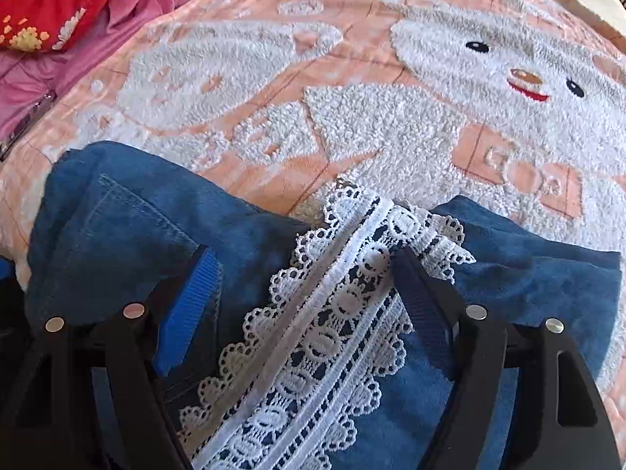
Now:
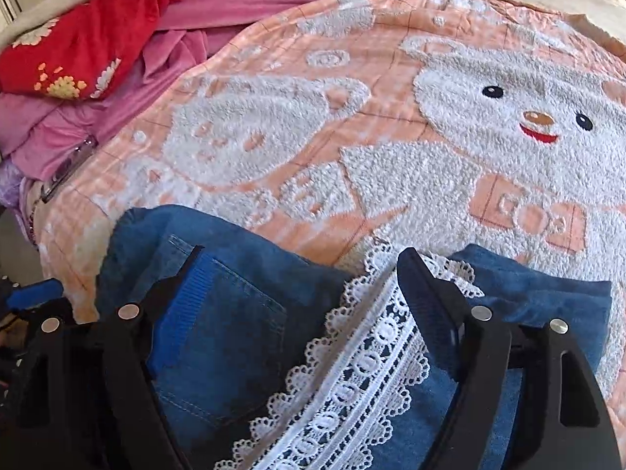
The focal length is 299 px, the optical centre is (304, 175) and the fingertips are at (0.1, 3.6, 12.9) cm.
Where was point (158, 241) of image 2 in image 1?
[88, 182]
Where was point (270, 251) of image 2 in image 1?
[213, 193]
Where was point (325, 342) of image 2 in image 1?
[268, 313]
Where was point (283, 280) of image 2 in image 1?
[224, 229]
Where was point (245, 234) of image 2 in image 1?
[186, 173]
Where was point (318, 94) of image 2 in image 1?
[285, 36]
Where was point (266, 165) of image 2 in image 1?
[221, 106]
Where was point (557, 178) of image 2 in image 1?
[550, 137]
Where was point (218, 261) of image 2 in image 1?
[150, 204]
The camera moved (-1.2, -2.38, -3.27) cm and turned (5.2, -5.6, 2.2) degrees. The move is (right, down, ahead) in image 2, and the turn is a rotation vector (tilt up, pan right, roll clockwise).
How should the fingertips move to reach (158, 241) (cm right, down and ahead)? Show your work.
In image 1: (88, 182)
Lens distortion: too large to triangulate
Estimated depth ~ 18.6 cm
Right of the camera ~ -10.1 cm
Down from the camera ~ 4.6 cm
Offset = (right, down, depth) - fingertips = (-10.1, 4.6, 18.6) - (0.1, 3.6, 12.9) = (-10.2, 1.0, 5.7) cm
Would closing now pinch that exact spot? no
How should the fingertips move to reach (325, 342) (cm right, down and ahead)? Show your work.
In image 1: (268, 313)
Lens distortion: too large to triangulate
Estimated depth ~ 13.7 cm
Right of the camera ~ 1.1 cm
Down from the camera ~ 8.7 cm
Offset = (right, down, depth) - fingertips = (1.1, 8.7, 13.7) - (0.1, 3.6, 12.9) = (1.0, 5.1, 0.8) cm
Would closing now pinch that exact spot? no
